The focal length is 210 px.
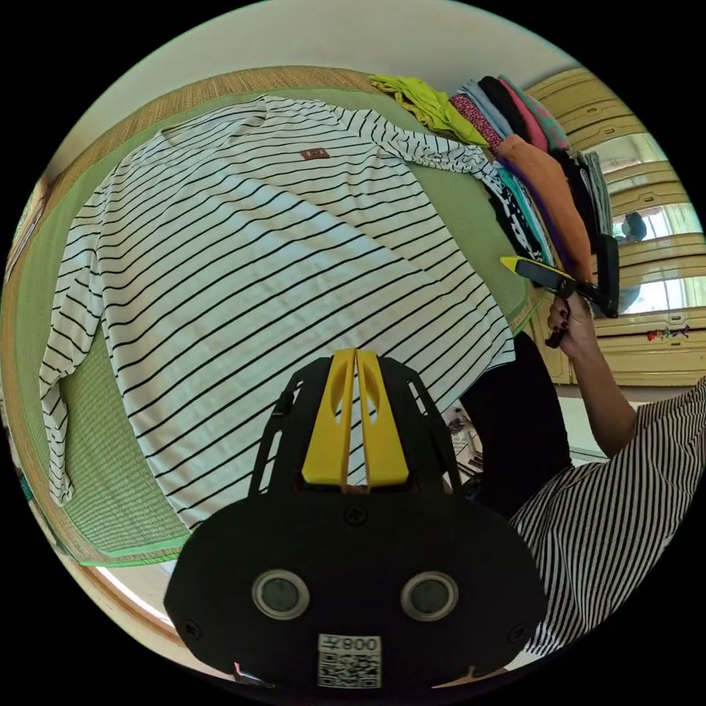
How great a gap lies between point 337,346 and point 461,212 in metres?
0.407

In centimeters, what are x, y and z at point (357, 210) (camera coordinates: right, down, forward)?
(0.3, -21.5, 25.3)

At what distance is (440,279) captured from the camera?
29.2cm

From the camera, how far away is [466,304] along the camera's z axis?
0.990 feet

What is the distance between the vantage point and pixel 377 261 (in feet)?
0.845

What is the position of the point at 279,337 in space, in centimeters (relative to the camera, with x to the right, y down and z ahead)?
(-8.2, -2.4, 21.7)

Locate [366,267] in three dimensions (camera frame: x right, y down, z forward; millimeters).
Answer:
(15, -120, 252)

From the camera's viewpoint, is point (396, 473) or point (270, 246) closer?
point (396, 473)

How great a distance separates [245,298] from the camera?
20.5 cm

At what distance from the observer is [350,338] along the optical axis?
24.0 centimetres

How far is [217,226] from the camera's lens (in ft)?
0.620

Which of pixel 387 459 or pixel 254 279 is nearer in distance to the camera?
pixel 387 459

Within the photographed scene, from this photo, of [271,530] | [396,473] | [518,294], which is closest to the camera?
[271,530]

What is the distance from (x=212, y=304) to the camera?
19.3 centimetres

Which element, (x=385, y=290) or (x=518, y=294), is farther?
(x=518, y=294)

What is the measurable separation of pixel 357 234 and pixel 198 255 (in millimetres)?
205

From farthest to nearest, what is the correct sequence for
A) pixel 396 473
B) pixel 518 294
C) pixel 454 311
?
pixel 518 294
pixel 454 311
pixel 396 473

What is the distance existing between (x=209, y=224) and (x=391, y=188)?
0.285 meters

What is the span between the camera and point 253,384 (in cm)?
20.6

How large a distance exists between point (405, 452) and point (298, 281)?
0.216m

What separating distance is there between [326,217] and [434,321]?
20.8 centimetres

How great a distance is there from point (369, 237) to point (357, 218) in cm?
3.4

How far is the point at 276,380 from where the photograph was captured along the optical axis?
0.700 ft
